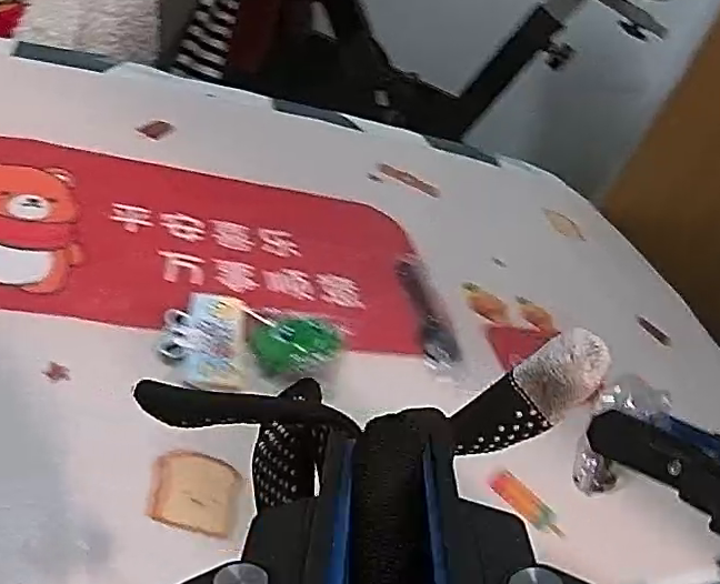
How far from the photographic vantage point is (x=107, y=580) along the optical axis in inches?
9.87

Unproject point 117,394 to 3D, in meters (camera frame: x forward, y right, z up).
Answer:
(0.326, -0.122, -0.052)

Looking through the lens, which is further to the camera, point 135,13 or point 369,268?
point 135,13

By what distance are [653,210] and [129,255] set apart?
0.675 m

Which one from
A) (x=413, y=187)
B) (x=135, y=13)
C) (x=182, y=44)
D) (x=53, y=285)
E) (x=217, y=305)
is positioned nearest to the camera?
(x=53, y=285)

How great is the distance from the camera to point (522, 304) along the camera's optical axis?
0.548m

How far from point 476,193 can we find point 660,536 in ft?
1.320

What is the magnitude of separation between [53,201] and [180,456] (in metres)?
0.207

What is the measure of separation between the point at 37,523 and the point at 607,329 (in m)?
0.478

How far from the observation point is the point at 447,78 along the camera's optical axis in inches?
57.33

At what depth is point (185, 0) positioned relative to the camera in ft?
2.473

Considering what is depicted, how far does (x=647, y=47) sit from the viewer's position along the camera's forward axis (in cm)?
125.0

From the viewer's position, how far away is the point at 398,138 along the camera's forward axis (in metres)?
0.728

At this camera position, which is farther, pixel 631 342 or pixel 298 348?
pixel 631 342

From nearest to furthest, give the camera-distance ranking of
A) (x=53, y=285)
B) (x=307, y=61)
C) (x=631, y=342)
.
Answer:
1. (x=53, y=285)
2. (x=631, y=342)
3. (x=307, y=61)

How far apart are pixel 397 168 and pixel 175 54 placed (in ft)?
1.137

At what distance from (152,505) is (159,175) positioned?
27.8 centimetres

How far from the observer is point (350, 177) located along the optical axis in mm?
610

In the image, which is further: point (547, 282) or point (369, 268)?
point (547, 282)

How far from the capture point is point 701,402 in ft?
1.780

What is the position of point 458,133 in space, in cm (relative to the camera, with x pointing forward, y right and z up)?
(123.2, 18.1, 29.2)

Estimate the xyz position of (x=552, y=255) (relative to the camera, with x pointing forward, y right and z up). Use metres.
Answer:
(0.643, 0.186, 0.035)

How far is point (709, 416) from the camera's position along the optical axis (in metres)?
0.528
